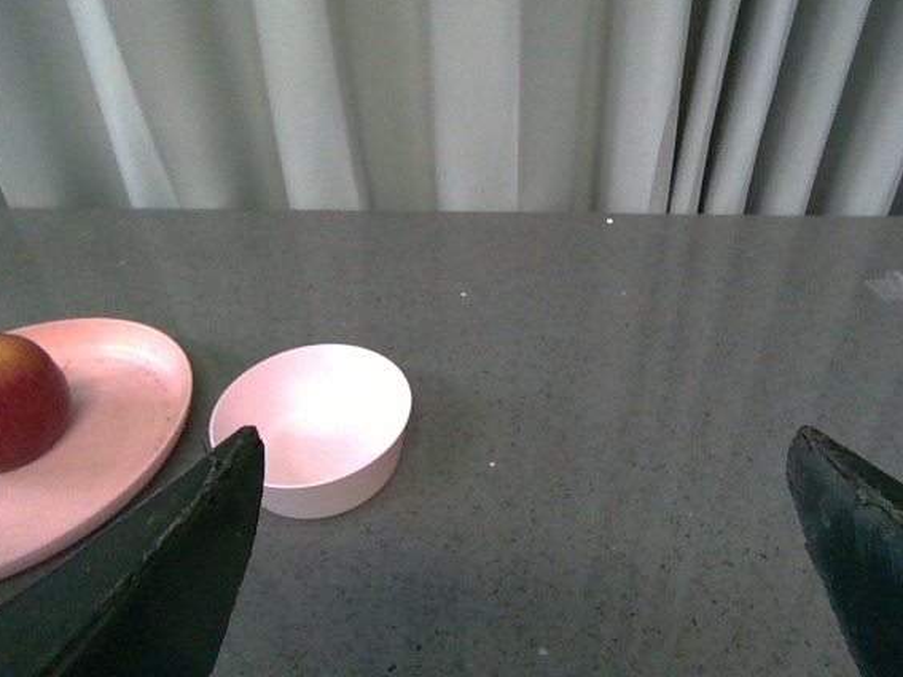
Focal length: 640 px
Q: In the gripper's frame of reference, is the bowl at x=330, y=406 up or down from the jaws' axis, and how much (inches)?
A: down by 8.5
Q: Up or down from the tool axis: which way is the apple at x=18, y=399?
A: down
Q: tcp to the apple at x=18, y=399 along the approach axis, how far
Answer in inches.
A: 8.9
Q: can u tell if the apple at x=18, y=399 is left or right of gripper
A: left
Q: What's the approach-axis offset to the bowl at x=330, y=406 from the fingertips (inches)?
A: 10.7
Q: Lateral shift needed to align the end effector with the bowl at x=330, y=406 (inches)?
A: left by 4.3
